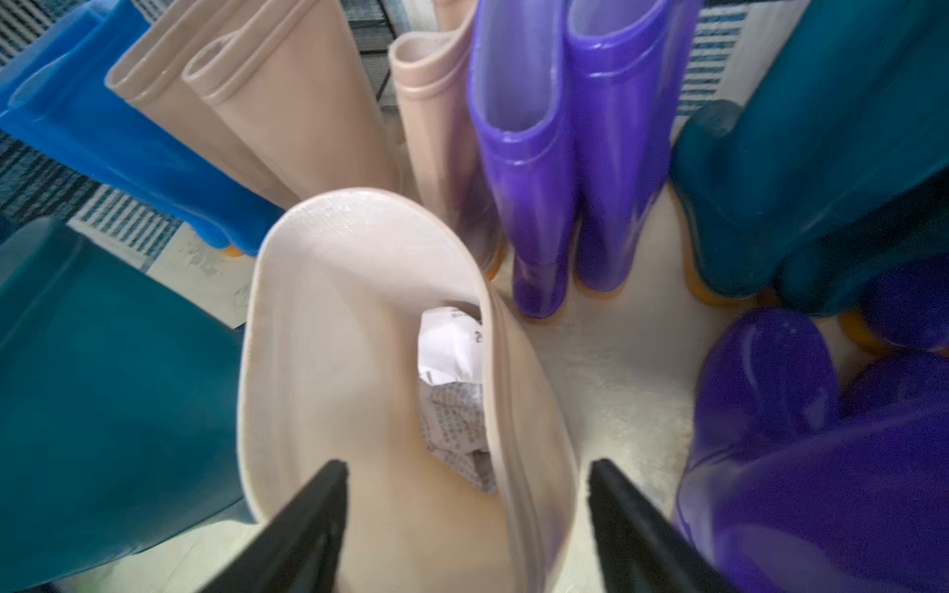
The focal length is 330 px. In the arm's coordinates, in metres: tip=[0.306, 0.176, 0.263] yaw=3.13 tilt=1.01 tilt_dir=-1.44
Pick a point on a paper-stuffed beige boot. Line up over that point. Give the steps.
Paper-stuffed beige boot: at (361, 260)
Spot straight below the gripper: (528, 498)
Error right in the picture ≈ -0.073 m
Error up in the picture ≈ 0.108 m
Picture right, in the arm's axes = (cos(yaw), sin(yaw)) = (cos(3.13), sin(3.13)) = (-1.000, 0.012)
Picture up, in the arm's axes = (-sin(yaw), cos(yaw)) = (-0.012, -1.000)
Move = error right × picture right + error up × picture up = -0.073 × (-1.000, 0.012) + 0.108 × (-0.012, -1.000) = (0.072, -0.109) m
Goal = tip + move = (0.306, 0.176) + (0.072, -0.109) = (0.378, 0.067) m
Length of the move = √(0.072² + (-0.109)²) = 0.131 m
Lined up before the move (within 0.02 m)? 0.131 ≥ 0.02, so no
